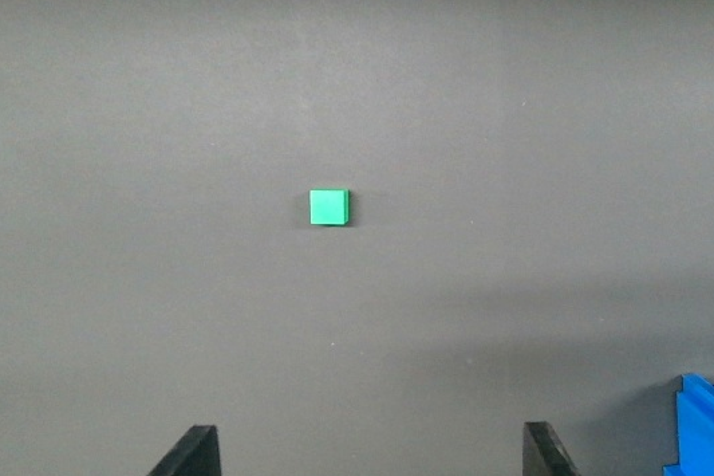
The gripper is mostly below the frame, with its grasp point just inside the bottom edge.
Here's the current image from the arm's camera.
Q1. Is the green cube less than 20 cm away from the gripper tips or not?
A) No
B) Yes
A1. A)

